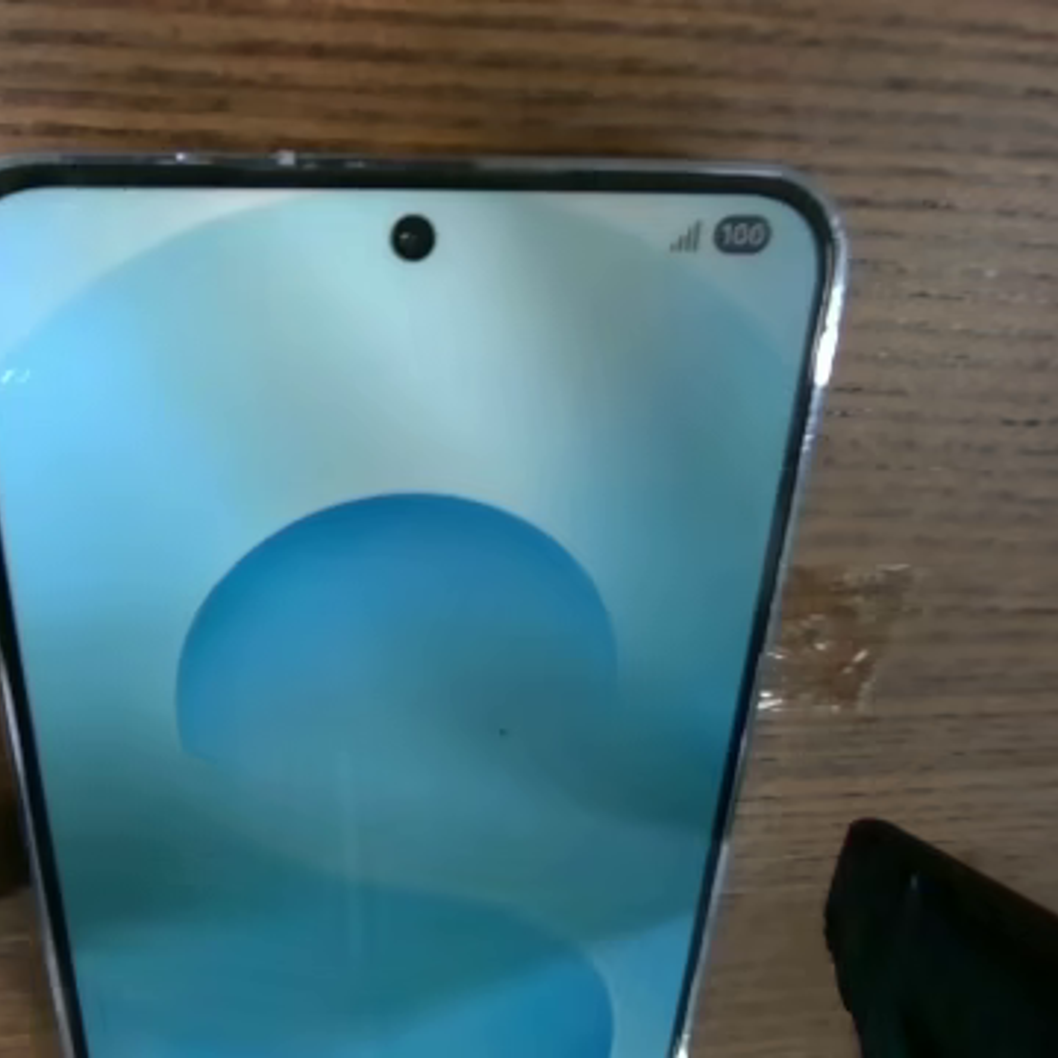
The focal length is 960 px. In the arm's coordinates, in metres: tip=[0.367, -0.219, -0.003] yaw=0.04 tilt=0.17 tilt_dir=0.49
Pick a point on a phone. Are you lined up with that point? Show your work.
Phone: at (383, 407)
Spot straight below the gripper: (397, 869)
Error right in the image ≈ -0.002 m
Error up in the image ≈ 0.048 m
Image right, in the arm's axes = (cos(yaw), sin(yaw)) = (cos(0.04), sin(0.04)) = (0.999, 0.040)
Image up, in the arm's axes = (-sin(yaw), cos(yaw)) = (-0.040, 0.999)
Move = error right · image right + error up · image up = -0.002 · (0.999, 0.040) + 0.048 · (-0.040, 0.999) = (-0.004, 0.048) m
New position = tip + move = (0.367, -0.219) + (-0.004, 0.048) = (0.363, -0.171) m
Distance to move = √((-0.004)² + 0.048²) = 0.048 m
Lined up (within 0.02 m)? 0.048 ≥ 0.02, so no
